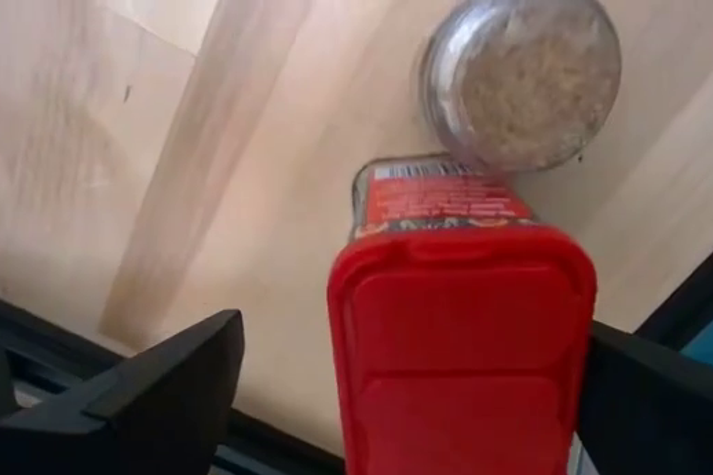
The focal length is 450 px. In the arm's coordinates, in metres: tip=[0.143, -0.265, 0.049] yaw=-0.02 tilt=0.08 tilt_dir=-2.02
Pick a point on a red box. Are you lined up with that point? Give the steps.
Red box: at (463, 360)
Spot straight below the gripper: (384, 330)
Gap right in the picture ~ 0.012 m
Gap up in the picture ~ 0.013 m (as if seen from straight overhead; perspective puts the point's pixel below the landing spot)
Picture right, in the arm's axes = (cos(yaw), sin(yaw)) = (cos(-0.02), sin(-0.02)) = (1.000, -0.020)
Picture up, in the arm's axes = (-sin(yaw), cos(yaw)) = (0.020, 1.000)
Move = gap right * picture right + gap up * picture up = 0.012 * (1.000, -0.020) + 0.013 * (0.020, 1.000) = (0.012, 0.013) m
Goal = tip + move = (0.143, -0.265) + (0.012, 0.013) = (0.155, -0.252) m
Length of the move = sqrt(0.012**2 + 0.013**2) = 0.018 m
Lined up (within 0.02 m)? 0.018 < 0.02, so yes
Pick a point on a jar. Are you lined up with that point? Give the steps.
Jar: at (522, 80)
Spot straight below the gripper: (384, 330)
Gap right in the picture ~ 0.024 m
Gap up in the picture ~ 0.057 m
Picture right, in the arm's axes = (cos(yaw), sin(yaw)) = (cos(-0.02), sin(-0.02)) = (1.000, -0.020)
Picture up, in the arm's axes = (-sin(yaw), cos(yaw)) = (0.020, 1.000)
Move = gap right * picture right + gap up * picture up = 0.024 * (1.000, -0.020) + 0.057 * (0.020, 1.000) = (0.025, 0.057) m
Goal = tip + move = (0.143, -0.265) + (0.025, 0.057) = (0.168, -0.208) m
Length of the move = sqrt(0.025**2 + 0.057**2) = 0.062 m
Lined up (within 0.02 m)? 0.062 >= 0.02, so no
